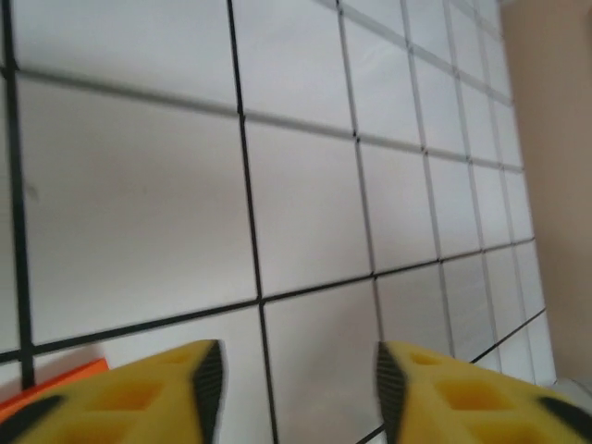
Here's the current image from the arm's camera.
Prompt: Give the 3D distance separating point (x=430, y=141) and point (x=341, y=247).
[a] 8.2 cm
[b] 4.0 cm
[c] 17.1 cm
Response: c

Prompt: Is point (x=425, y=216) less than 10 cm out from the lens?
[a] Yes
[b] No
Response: b

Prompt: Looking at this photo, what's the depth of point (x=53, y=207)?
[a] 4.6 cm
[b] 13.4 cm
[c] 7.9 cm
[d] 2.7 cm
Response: b

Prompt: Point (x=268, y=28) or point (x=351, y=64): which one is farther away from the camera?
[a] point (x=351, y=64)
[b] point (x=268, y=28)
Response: a

